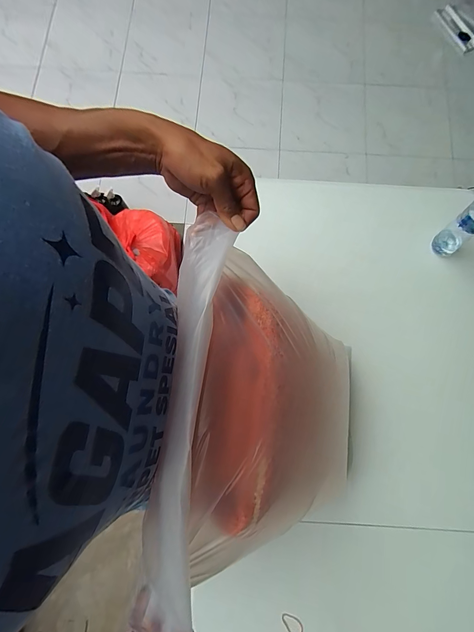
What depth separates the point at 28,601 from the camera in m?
0.169

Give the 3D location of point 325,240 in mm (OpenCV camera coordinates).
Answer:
(255, -211, 851)

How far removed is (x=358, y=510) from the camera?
25.39 inches

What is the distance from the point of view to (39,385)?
6.74 inches

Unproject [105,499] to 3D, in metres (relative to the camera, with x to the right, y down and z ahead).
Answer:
(-0.095, 0.136, 0.220)

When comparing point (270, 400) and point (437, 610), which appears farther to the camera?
point (437, 610)

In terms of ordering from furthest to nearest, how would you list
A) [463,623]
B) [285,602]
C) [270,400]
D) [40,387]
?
[285,602], [463,623], [270,400], [40,387]

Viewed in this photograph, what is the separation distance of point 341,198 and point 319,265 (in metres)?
0.201

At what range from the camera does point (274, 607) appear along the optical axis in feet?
2.307

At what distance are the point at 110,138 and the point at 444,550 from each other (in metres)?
1.003

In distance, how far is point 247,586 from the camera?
73.8cm

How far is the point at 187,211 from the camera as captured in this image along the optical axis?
1747mm

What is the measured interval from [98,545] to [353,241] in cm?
160.6

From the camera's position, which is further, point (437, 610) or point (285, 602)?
point (285, 602)

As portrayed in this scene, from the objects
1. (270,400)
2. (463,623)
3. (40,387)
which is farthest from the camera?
(463,623)

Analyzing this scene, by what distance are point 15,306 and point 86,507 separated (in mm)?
138

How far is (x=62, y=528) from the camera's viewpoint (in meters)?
0.183

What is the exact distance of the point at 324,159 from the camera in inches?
73.65

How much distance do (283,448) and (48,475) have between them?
0.249 meters

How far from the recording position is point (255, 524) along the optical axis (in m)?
0.319

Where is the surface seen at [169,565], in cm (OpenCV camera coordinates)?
(-6.3, 23.6, 27.4)

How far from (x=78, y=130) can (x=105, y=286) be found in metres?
0.260

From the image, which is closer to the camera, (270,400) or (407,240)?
(270,400)
